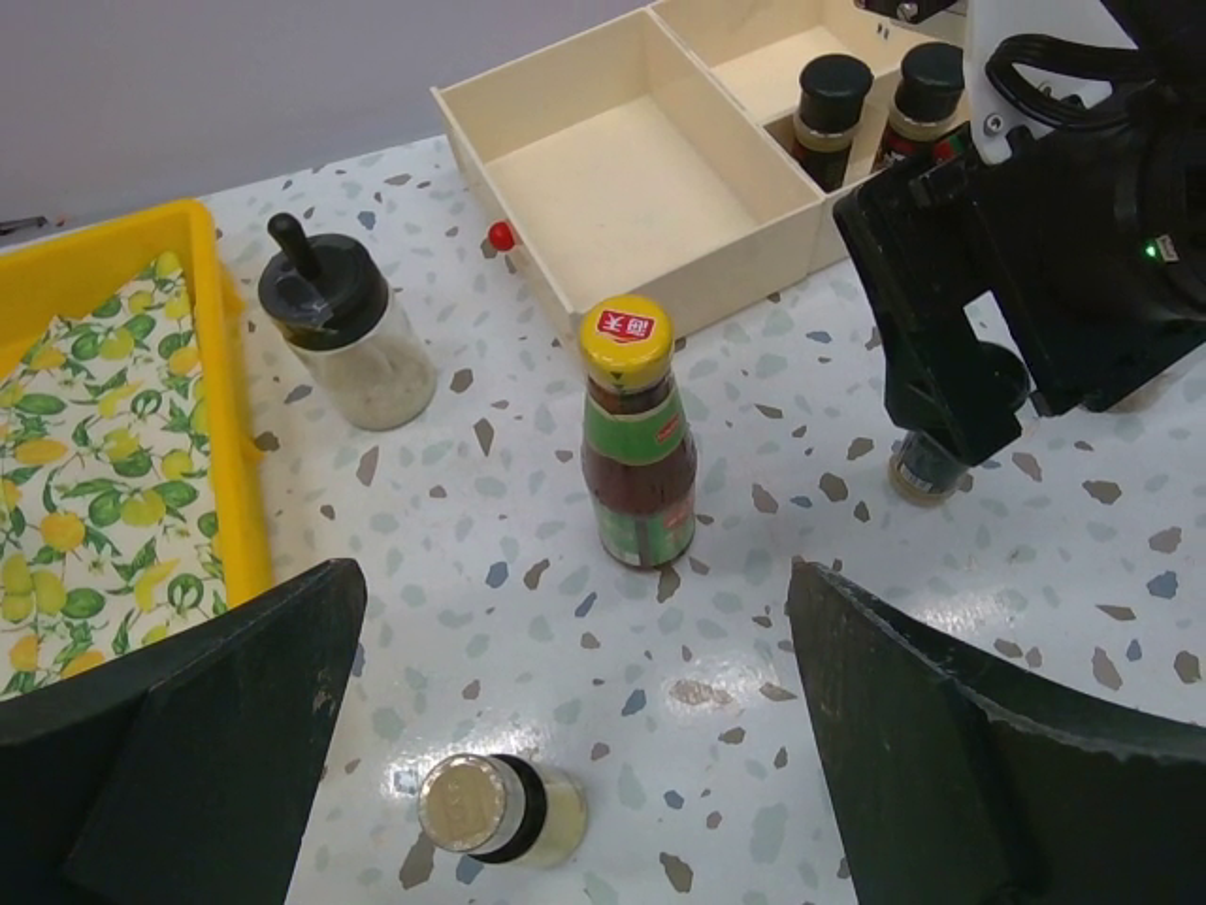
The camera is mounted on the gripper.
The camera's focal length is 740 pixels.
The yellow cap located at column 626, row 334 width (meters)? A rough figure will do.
0.03 m
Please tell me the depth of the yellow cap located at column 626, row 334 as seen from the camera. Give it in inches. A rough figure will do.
10 in
